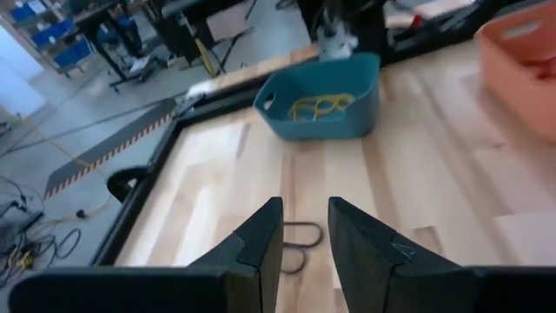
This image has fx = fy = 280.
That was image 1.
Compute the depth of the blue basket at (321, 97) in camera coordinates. 42.3 centimeters
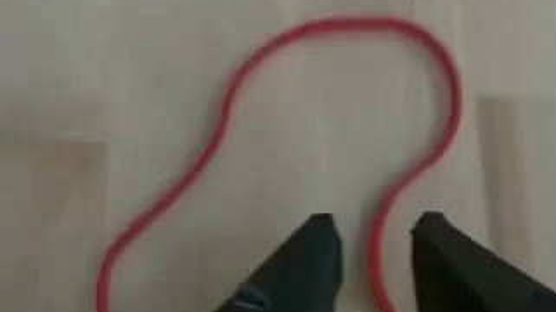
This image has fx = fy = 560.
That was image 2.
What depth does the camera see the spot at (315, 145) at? 13.2 centimeters
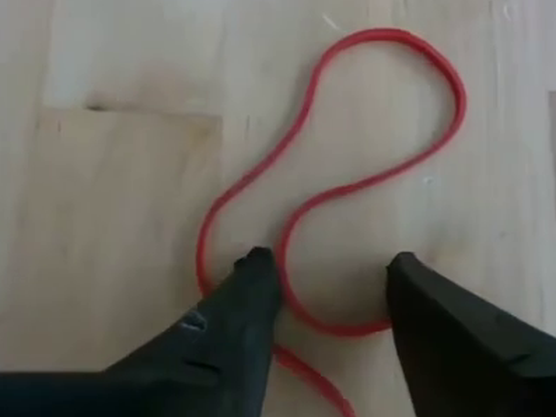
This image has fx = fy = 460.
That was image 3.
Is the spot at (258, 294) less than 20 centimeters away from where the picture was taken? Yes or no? yes
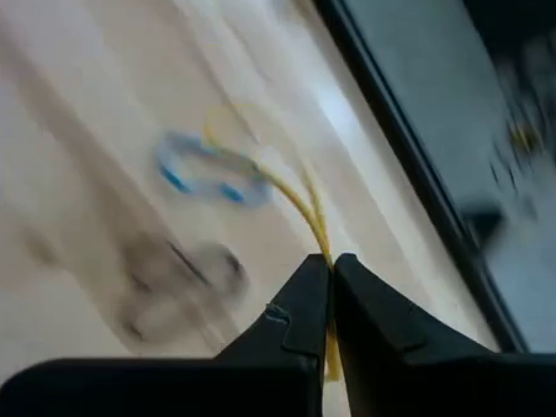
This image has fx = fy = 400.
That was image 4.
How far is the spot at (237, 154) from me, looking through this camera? 27.9 centimeters
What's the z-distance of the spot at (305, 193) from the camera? 30.5 centimeters
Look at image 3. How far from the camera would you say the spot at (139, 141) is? 10.3 centimeters
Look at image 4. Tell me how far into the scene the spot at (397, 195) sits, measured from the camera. 35.9 centimeters
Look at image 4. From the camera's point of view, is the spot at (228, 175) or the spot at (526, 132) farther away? the spot at (526, 132)
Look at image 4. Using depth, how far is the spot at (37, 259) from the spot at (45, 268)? 0.6 centimeters
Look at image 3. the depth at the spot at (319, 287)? 10.2 centimeters
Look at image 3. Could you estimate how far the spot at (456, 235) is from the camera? 10.6 centimeters
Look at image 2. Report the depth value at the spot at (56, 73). 13.0 centimeters
